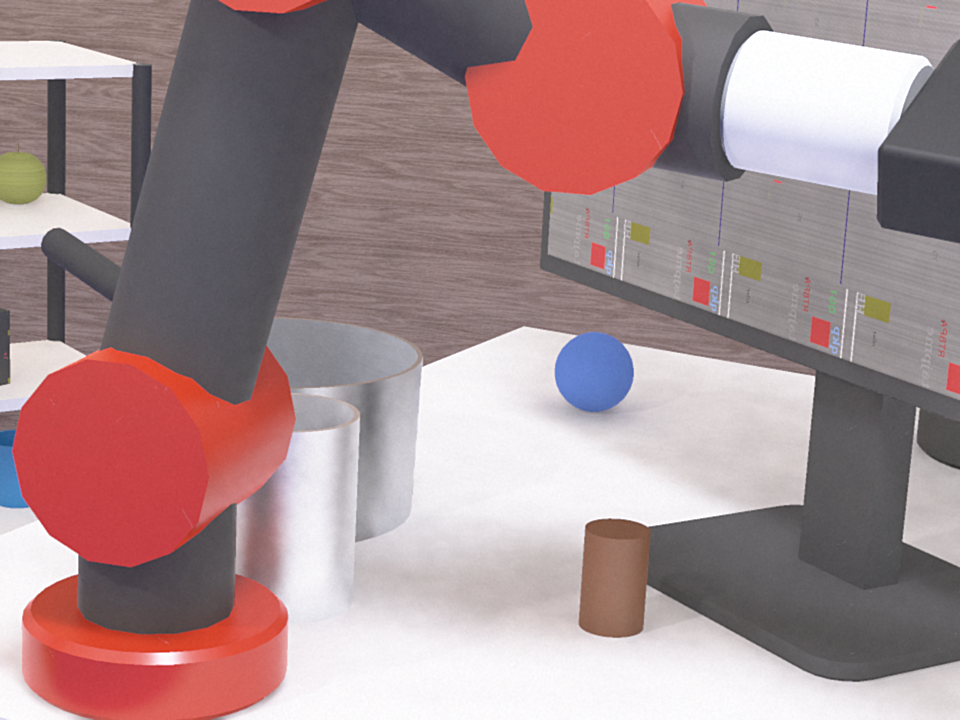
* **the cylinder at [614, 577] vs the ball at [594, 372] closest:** The cylinder.
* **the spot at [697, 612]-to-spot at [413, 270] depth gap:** 2.471 meters.
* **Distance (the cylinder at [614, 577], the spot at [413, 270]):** 2.541 meters.
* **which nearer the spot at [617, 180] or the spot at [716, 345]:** The spot at [617, 180].
